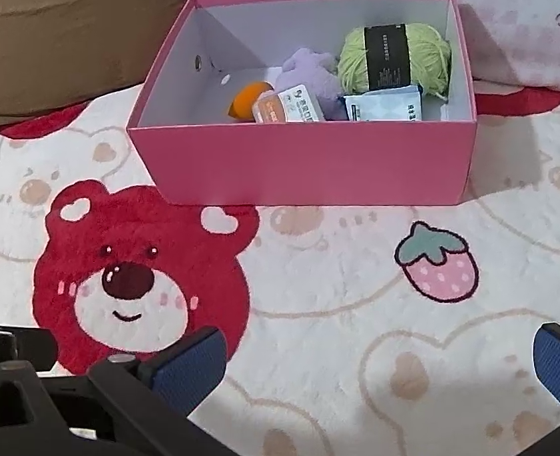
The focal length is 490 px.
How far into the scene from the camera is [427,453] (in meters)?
0.30

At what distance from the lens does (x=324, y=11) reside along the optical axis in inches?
18.99

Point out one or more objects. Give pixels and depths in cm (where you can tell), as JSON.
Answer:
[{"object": "green yarn ball", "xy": [393, 58], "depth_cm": 45.0}, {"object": "orange-white packet", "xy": [291, 111]}, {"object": "purple plush toy", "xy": [304, 69], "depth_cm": 49.0}, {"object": "blue-white packet", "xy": [385, 106], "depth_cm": 45.4}, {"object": "brown pillow", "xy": [42, 17], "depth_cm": 52.3}, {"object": "pink open box", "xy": [307, 163], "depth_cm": 39.3}]

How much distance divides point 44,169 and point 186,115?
189mm

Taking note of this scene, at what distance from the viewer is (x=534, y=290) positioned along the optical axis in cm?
35.2

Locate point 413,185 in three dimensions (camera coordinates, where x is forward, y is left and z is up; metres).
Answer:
(0.401, -0.109, 0.035)

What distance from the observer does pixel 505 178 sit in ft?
1.38

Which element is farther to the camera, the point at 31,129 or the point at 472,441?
the point at 31,129

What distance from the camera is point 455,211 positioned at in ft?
1.35

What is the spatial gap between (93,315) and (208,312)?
10.7 cm

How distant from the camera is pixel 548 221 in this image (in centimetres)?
38.6

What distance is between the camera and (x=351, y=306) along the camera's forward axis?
14.90 inches

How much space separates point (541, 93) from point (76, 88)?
1.781 ft

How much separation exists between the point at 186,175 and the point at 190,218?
47mm

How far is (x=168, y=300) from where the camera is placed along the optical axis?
410mm

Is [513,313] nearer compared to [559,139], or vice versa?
[513,313]

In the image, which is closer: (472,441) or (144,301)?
(472,441)

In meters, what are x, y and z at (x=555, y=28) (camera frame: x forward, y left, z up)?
(0.426, -0.274, 0.208)
